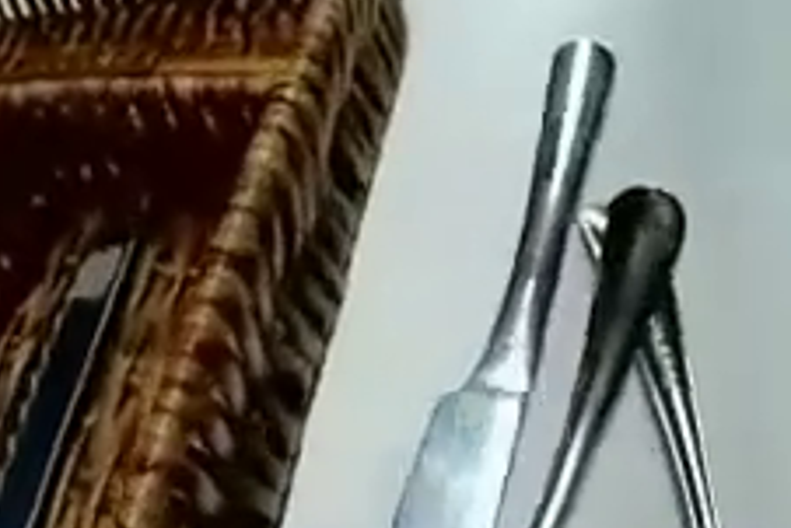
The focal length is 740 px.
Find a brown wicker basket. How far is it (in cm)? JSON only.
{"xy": [57, 141], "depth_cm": 17.7}
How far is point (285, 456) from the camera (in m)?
0.15
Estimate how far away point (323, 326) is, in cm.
16.1
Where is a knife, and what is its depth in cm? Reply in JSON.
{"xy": [453, 491], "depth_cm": 14.2}
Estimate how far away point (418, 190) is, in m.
0.19
